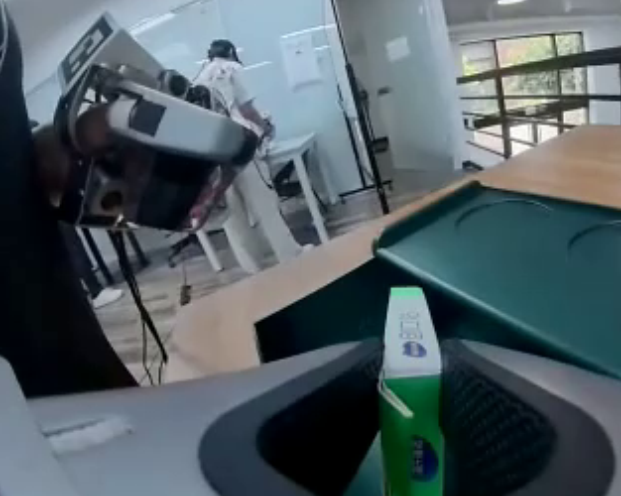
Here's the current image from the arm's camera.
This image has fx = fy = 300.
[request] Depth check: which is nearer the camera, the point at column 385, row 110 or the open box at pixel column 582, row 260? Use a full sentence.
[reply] Comparing the point at column 385, row 110 and the open box at pixel column 582, row 260, the smaller distance from the camera belongs to the open box at pixel column 582, row 260.
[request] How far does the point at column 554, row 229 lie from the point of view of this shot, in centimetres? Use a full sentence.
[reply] The point at column 554, row 229 is at a depth of 17.1 cm.
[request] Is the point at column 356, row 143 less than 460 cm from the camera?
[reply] yes
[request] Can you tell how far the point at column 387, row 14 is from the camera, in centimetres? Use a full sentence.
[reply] Seen from the camera, the point at column 387, row 14 lies at a depth of 254.5 cm.
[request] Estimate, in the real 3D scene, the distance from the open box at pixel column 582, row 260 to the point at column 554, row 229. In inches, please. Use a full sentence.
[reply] The distance from the open box at pixel column 582, row 260 to the point at column 554, row 229 is 1.7 in.
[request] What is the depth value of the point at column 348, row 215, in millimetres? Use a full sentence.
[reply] The depth of the point at column 348, row 215 is 2796 mm.
